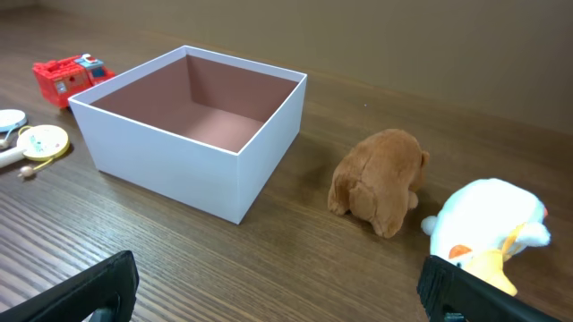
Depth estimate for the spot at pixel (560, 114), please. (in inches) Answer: 19.6 in.
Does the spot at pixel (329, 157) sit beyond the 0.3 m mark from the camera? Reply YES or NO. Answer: YES
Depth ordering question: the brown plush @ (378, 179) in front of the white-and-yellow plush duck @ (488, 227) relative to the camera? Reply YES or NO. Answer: NO
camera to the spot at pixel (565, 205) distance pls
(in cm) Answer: About 36.1 cm from the camera.
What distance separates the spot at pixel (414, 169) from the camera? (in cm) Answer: Somewhere near 28.8 cm.
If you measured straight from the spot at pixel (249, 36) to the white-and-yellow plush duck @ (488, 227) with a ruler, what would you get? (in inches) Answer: About 23.0 in.
